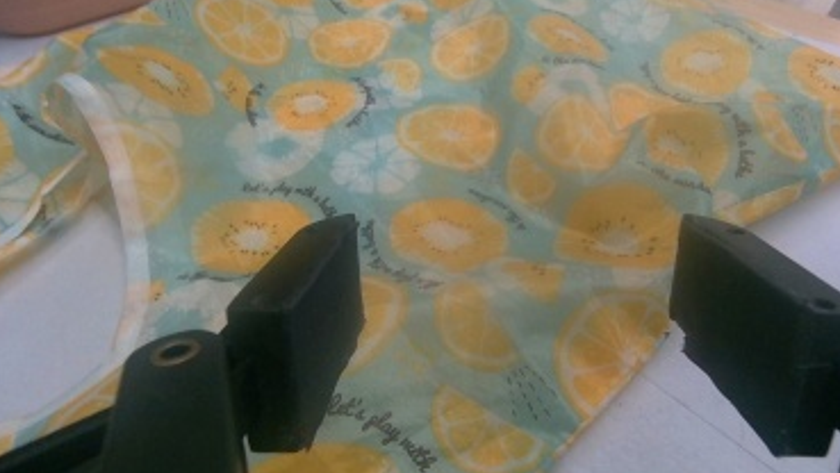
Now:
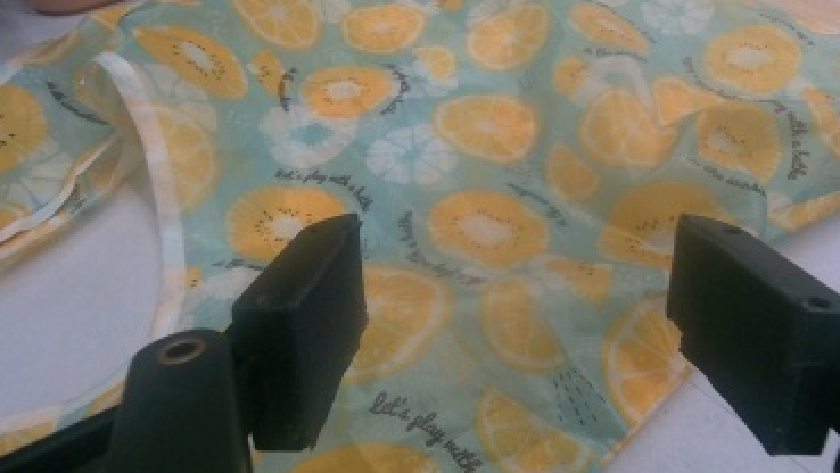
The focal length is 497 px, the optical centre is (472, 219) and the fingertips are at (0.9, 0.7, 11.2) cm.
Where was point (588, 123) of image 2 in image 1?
[545, 130]
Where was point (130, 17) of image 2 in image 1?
[95, 38]
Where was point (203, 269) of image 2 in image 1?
[167, 282]
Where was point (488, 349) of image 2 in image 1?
[442, 349]
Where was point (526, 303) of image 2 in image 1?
[480, 304]
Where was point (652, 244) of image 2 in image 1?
[605, 244]
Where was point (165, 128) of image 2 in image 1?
[128, 146]
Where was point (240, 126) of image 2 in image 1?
[205, 142]
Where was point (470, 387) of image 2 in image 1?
[424, 386]
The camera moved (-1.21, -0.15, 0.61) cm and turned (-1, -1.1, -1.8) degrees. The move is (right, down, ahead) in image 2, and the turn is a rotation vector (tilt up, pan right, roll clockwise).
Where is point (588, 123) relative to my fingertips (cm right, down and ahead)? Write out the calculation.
Match in image 1: (545, 130)
Lens distortion: small
Without the rotation = (545, 130) rotated by (1, 1.1, 1.8) degrees = (558, 123)
Shift in x = 558 - 588 = -30 px
Pixels from centre = 558 - 472 = 86 px
Depth = (focal length * move right - pixels from centre * move ahead) / shift = (497 * (-1.21) - 86 * 0.61) / (-30) = (-601.37 - 52.46) / (-30) = -653.83 / (-30) = 21.8 cm
Right of the camera = (x - centre x) * depth / focal length = (588 - 472) * 21.8 / 497 = 5.1 cm
Down from the camera = (y - centre y) * depth / focal length = (123 - 219) * 21.8 / 497 = -4.2 cm
From the fingertips = (right, down, depth) - fingertips = (5.1, -4.2, 21.8) - (0.9, 0.7, 11.2) = (4.2, -4.9, 10.6) cm
If I closed now, would that point be between the fingertips? no
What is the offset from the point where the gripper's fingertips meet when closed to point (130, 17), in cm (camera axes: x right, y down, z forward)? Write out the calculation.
Match in image 1: (95, 38)
Lens distortion: small
Without the rotation = (95, 38) rotated by (1, 1.1, 1.8) degrees = (113, 19)
Shift in x = 113 - 130 = -17 px
Pixels from centre = 113 - 472 = -359 px
Depth = (focal length * move right - pixels from centre * move ahead) / shift = (497 * (-1.21) - (-359) * 0.61) / (-17) = (-601.37 - (-218.99)) / (-17) = -382.38 / (-17) = 22.5 cm
Right of the camera ≈ -15.7 cm
Down from the camera ≈ -9.3 cm
From the fingertips = (right, down, depth) - fingertips = (-15.7, -9.3, 22.5) - (0.9, 0.7, 11.2) = (-16.6, -10.0, 11.3) cm
If I closed now, would that point be between the fingertips? no
